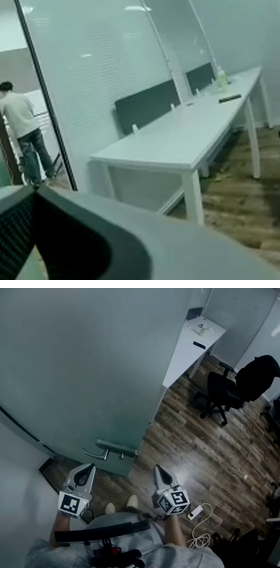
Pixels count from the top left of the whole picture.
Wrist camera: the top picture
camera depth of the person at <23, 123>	2274 millimeters
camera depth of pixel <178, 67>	1924 millimeters
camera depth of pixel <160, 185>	1645 millimeters
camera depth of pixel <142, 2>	1649 millimeters
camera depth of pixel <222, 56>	2573 millimeters
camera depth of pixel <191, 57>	2169 millimeters
